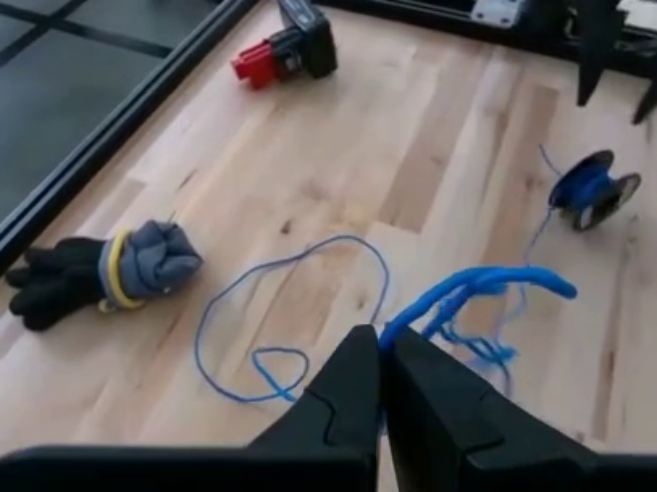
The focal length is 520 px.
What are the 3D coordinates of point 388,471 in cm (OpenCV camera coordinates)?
(4.0, 15.3, 34.9)

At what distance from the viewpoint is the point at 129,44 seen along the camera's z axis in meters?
2.013

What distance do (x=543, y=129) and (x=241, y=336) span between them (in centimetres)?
38.6

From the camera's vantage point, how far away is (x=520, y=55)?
2.106ft

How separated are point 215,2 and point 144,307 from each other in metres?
2.058

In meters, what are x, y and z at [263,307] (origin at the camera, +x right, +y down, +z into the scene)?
(-0.053, 0.050, 0.427)

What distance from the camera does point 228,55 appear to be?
25.13 inches

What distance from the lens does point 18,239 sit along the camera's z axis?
0.454 metres

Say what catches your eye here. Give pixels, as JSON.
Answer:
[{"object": "wire", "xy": [477, 292]}]

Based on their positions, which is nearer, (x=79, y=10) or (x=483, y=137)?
(x=483, y=137)

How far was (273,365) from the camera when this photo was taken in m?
0.396

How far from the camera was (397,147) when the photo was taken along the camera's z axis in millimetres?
542

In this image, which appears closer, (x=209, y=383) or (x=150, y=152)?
(x=209, y=383)

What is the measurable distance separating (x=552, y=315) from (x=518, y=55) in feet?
1.200

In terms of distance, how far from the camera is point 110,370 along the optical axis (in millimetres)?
393

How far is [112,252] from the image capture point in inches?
15.76

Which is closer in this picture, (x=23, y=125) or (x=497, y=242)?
(x=497, y=242)

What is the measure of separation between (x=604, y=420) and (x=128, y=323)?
1.205ft
